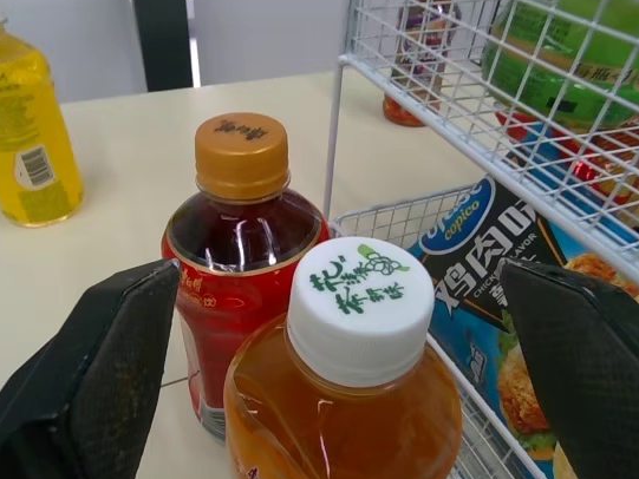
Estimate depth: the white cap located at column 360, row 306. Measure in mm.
92mm
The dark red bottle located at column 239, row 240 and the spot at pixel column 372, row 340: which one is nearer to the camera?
The spot at pixel column 372, row 340
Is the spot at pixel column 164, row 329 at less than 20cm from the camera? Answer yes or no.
Yes
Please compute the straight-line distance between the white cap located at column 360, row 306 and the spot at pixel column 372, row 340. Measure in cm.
0.7cm
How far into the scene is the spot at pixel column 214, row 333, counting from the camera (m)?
0.165m
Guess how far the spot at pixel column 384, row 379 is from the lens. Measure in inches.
3.8in
